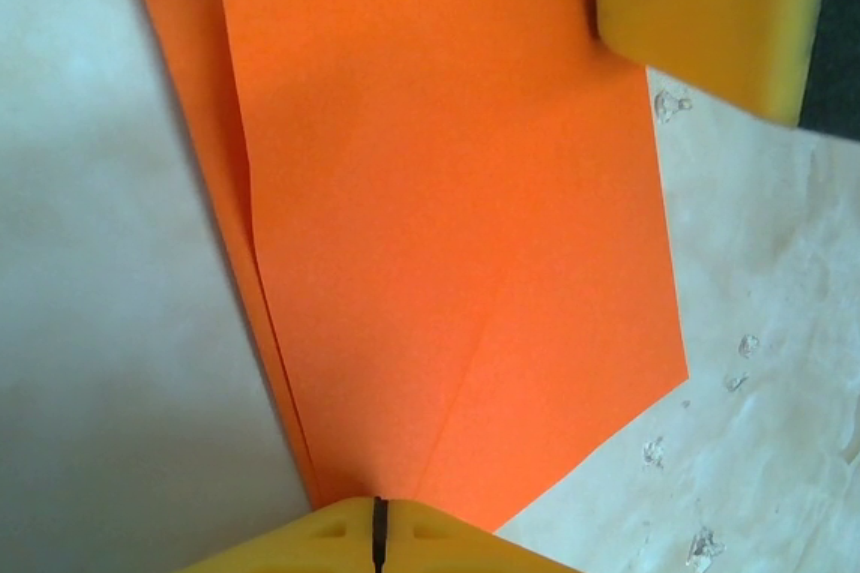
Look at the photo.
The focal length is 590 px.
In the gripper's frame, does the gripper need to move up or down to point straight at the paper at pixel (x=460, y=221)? Up.
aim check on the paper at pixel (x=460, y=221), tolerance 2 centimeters Nope.
